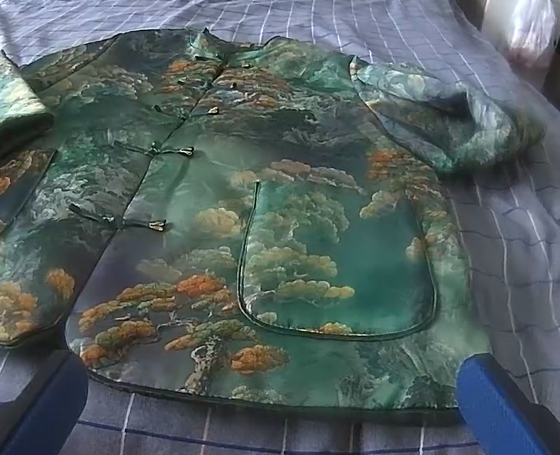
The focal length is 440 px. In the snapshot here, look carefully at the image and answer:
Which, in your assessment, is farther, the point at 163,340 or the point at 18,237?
the point at 18,237

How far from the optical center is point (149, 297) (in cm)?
28.9

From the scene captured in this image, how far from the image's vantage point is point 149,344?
0.853 ft

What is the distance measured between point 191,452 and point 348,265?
17.5 cm

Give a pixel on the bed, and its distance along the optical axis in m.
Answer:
[548,204], 0.457 m

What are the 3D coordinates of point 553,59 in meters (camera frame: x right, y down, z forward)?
(1.298, -0.791, 1.655)

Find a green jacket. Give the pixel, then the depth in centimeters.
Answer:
[194, 223], 34.5 centimeters

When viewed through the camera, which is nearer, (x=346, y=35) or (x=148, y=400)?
(x=148, y=400)

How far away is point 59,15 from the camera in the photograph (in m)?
0.876

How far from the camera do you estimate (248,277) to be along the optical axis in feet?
1.017

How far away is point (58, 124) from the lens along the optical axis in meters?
0.439

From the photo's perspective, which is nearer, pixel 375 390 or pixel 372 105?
pixel 375 390

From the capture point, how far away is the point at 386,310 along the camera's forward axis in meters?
0.292

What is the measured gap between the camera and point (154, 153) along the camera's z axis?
409mm

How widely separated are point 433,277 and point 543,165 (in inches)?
13.24

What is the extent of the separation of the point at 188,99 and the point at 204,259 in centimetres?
29.2

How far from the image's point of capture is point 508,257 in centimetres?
39.0

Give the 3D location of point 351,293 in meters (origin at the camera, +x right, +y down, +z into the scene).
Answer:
(0.051, 0.047, 0.305)

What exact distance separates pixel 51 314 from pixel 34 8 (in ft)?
3.451
